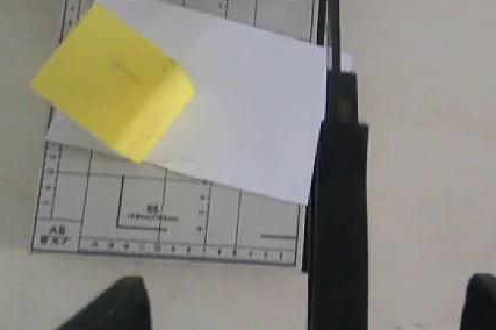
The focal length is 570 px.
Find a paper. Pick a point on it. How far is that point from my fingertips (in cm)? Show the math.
Where the fingertips would meet: at (306, 315), depth ~ 12.0 cm
Paper: at (106, 77), depth ~ 32.7 cm
Forward = object depth - fingertip depth = 32.7 - 12.0 = 20.7 cm
Right of the fingertips ~ -11.5 cm
Down from the fingertips ~ -8.1 cm
Distance = sqrt(forward**2 + right**2 + down**2) = sqrt(20.7**2 + (-11.5)**2 + (-8.1)**2) = 25.0 cm
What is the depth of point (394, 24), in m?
0.44
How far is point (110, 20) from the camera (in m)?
0.33
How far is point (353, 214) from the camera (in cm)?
18.5
